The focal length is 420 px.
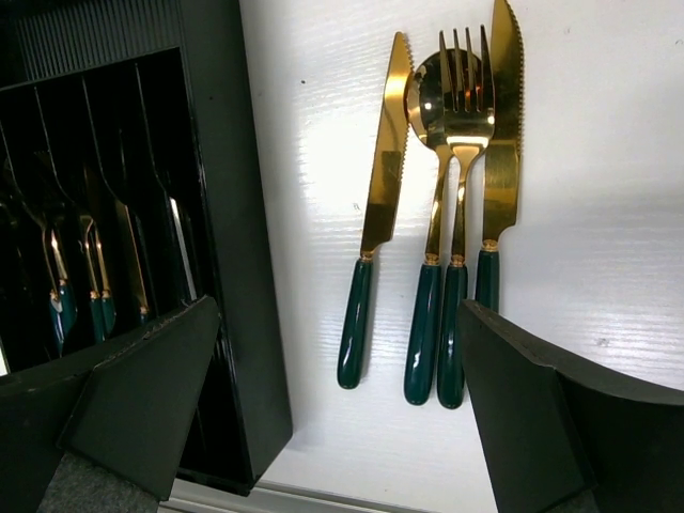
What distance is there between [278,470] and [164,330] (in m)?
0.236

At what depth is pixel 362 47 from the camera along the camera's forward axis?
0.213 meters

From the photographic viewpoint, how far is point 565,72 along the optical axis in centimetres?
18.3

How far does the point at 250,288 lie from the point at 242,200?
5.0 cm

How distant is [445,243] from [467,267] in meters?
0.017

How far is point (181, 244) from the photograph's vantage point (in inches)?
10.88

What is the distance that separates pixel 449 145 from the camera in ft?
0.668

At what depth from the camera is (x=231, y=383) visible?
227 millimetres

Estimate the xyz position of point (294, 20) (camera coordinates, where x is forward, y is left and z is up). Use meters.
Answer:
(0.223, 0.030, 0.125)

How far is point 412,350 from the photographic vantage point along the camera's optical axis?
9.12 inches

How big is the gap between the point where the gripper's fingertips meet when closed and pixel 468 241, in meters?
0.095

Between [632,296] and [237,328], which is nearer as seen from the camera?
[632,296]

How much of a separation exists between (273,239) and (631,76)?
198mm

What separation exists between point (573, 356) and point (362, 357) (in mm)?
167

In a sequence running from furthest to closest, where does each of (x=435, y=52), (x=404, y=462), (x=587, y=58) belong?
(x=404, y=462) → (x=435, y=52) → (x=587, y=58)

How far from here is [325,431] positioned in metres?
0.277

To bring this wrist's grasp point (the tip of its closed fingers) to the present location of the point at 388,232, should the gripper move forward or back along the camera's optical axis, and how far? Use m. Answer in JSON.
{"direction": "forward", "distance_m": 0.079}

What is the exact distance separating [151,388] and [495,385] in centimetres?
8.7

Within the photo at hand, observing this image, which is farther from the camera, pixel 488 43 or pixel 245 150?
pixel 245 150

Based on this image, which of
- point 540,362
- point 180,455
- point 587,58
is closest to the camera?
point 540,362

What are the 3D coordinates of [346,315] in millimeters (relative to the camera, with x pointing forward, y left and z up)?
(244, 3, -36)

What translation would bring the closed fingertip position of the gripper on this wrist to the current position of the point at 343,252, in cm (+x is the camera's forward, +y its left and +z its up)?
(9.4, -0.1, 1.9)

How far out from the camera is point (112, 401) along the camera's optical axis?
0.086m

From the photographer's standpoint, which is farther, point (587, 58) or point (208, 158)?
point (208, 158)

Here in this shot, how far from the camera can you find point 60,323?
0.327 meters

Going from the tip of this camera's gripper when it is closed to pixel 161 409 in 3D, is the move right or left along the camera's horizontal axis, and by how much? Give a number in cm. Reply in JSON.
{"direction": "left", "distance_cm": 4.3}

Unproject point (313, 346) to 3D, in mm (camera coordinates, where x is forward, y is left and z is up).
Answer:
(265, 24, -59)
